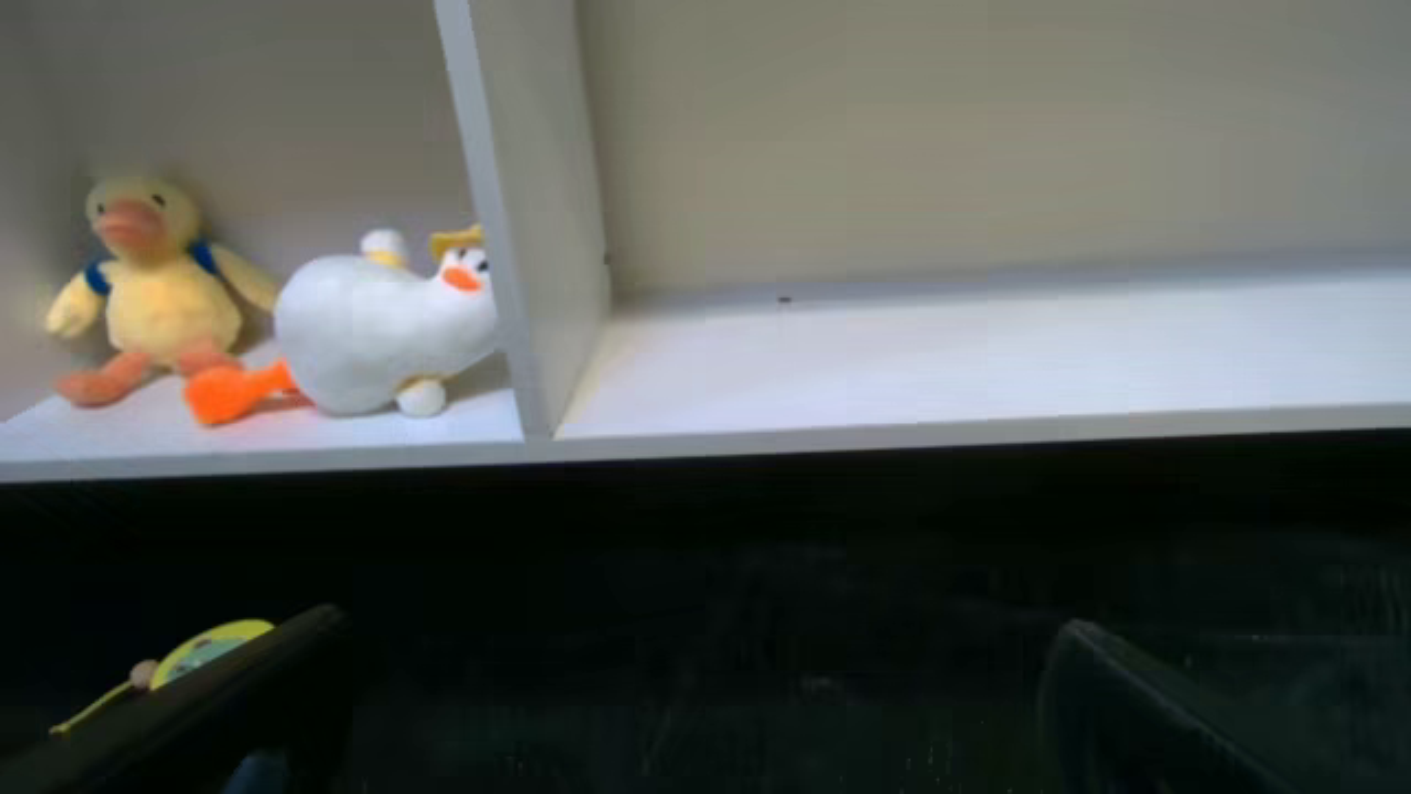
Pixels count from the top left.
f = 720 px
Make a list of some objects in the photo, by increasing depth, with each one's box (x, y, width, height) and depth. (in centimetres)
1. white plush duck: [187, 227, 311, 196], 32.6 cm
2. yellow green toy: [51, 620, 222, 114], 33.1 cm
3. yellow plush duck: [46, 179, 232, 227], 40.5 cm

